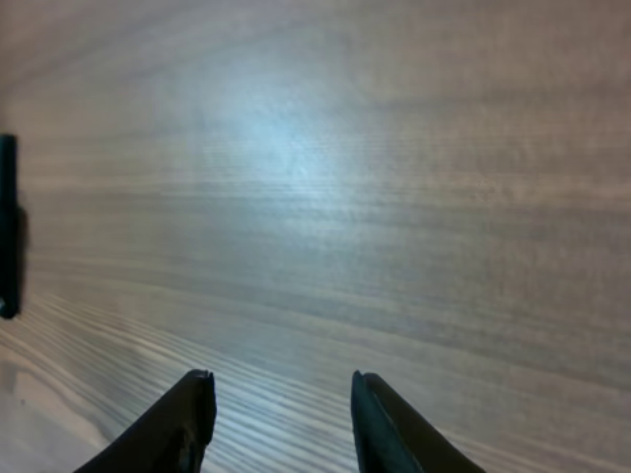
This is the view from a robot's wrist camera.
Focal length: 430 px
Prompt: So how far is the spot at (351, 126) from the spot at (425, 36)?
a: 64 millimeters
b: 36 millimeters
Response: a: 64 millimeters

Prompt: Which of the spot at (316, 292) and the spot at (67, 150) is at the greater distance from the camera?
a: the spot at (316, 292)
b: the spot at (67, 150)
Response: b: the spot at (67, 150)

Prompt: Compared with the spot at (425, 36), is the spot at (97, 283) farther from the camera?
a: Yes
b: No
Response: a: Yes

